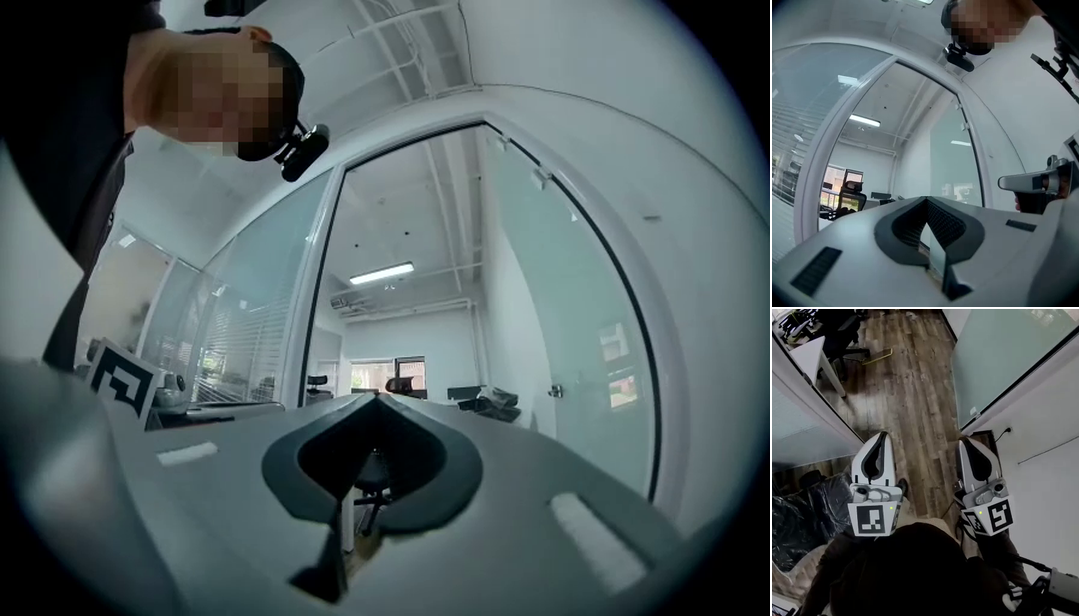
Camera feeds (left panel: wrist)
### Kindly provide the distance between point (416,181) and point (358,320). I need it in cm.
Roughly 380.9 centimetres in a straight line.

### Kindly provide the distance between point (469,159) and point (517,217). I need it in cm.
Roughly 163.5 centimetres in a straight line.

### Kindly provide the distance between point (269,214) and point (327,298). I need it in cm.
Roughly 375.8 centimetres in a straight line.

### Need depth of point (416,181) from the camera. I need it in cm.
Depth: 227.6 centimetres.

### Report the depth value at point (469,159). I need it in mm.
Depth: 1825 millimetres.

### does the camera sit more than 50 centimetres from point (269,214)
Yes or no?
yes

